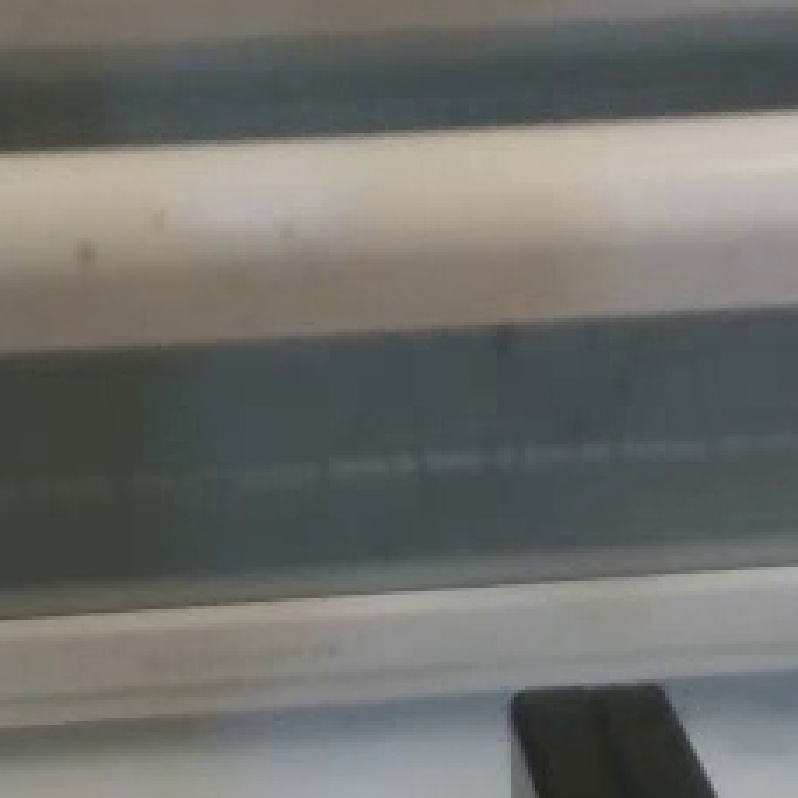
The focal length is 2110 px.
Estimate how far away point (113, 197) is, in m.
0.225
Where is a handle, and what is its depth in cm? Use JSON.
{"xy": [222, 236], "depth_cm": 22.7}
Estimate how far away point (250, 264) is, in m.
0.229
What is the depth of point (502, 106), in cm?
28.5
